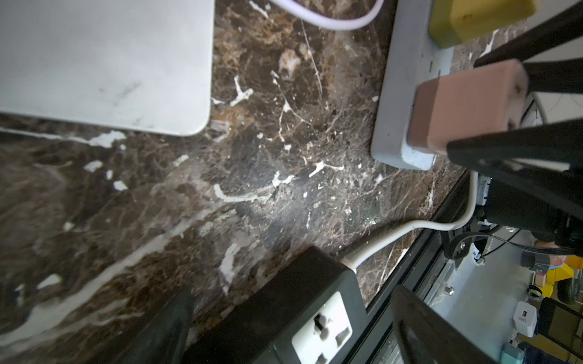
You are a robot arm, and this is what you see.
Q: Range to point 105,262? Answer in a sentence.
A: In this image, the depth of point 105,262 is roughly 8.2 centimetres.
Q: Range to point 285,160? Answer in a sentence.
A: In this image, the depth of point 285,160 is roughly 12.1 centimetres.
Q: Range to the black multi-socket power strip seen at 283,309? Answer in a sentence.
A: In this image, the depth of the black multi-socket power strip seen at 283,309 is roughly 10.5 centimetres.
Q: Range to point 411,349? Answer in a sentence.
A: In this image, the depth of point 411,349 is roughly 8.1 centimetres.
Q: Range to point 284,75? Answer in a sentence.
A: In this image, the depth of point 284,75 is roughly 11.5 centimetres.
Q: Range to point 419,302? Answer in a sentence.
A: In this image, the depth of point 419,302 is roughly 8.0 centimetres.
